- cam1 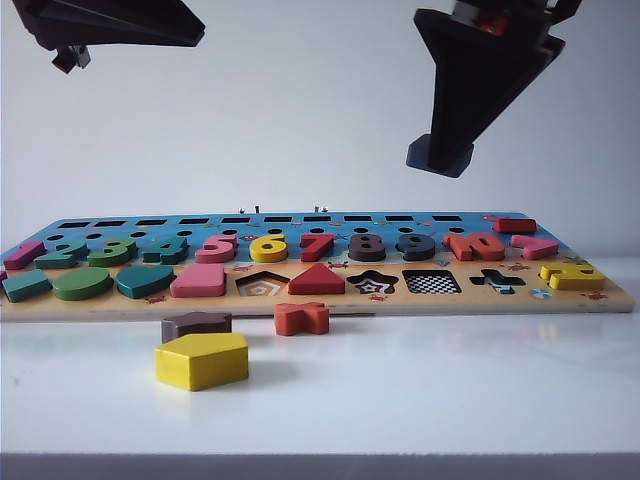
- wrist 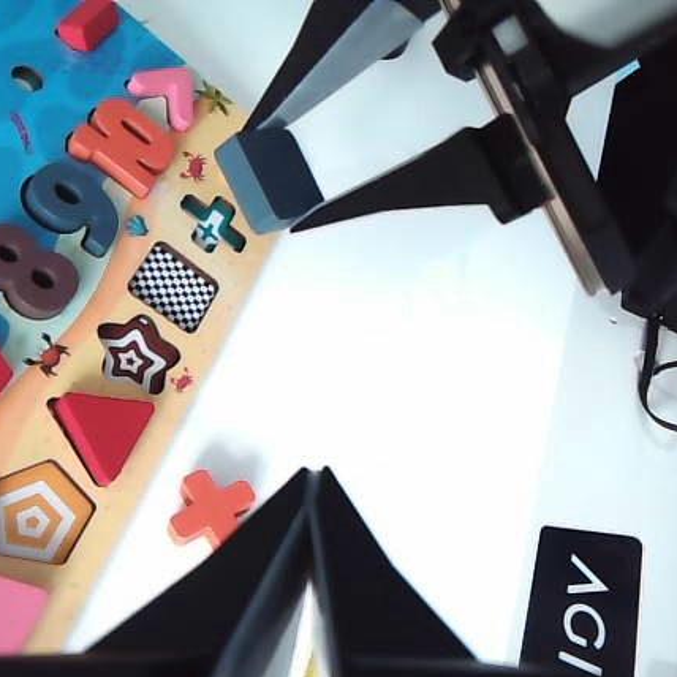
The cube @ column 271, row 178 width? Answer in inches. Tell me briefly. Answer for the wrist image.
1.0 in
